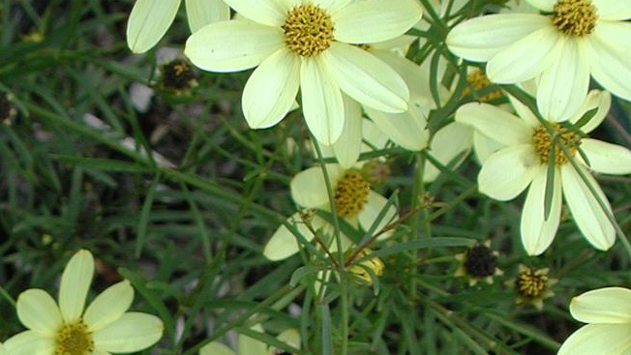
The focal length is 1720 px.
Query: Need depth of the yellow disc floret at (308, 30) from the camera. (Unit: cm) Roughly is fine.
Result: Depth: 33cm.
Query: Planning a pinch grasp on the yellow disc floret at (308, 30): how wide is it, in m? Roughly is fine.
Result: About 0.01m across.
